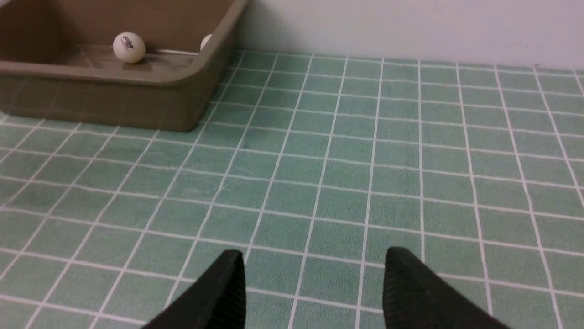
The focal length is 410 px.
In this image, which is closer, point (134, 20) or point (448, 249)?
point (448, 249)

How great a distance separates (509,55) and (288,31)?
30.0 centimetres

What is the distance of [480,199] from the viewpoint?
15.49 inches

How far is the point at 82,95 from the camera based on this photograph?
43.2 cm

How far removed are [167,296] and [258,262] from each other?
7.6cm

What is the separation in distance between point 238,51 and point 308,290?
0.395 meters

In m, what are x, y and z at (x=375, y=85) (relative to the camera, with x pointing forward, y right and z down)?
(0.535, 0.097, -0.111)

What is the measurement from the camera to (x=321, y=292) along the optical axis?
12.91 inches

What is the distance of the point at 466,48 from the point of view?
55.8 cm

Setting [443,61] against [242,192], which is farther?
[443,61]

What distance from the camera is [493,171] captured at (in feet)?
1.377

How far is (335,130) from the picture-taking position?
471 millimetres

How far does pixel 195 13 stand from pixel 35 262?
0.364 meters

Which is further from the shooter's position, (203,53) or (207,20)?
(207,20)

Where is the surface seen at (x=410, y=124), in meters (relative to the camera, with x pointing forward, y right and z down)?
(0.477, 0.126, -0.055)

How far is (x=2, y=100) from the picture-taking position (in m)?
0.464

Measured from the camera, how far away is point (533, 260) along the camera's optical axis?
346 millimetres
